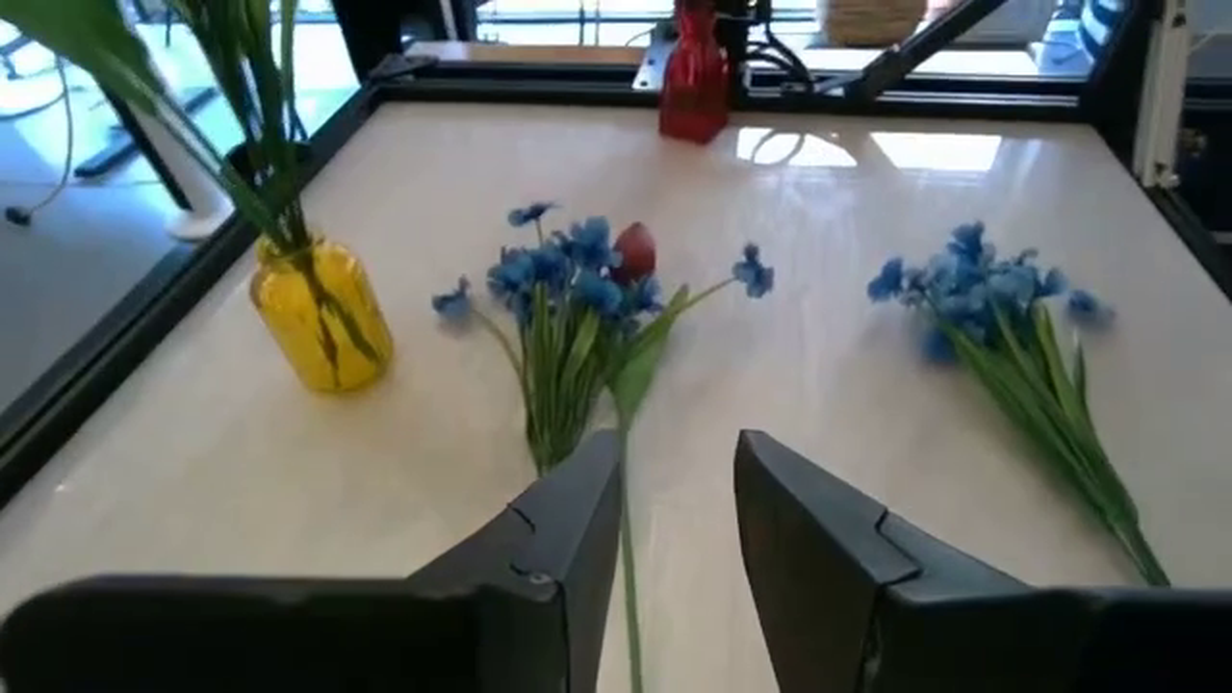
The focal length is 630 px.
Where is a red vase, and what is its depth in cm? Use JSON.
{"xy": [690, 102], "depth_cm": 57.2}
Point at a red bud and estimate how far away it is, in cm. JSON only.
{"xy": [636, 241], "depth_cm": 41.4}
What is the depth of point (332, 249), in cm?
35.0
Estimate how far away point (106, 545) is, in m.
0.319
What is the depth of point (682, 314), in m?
0.423
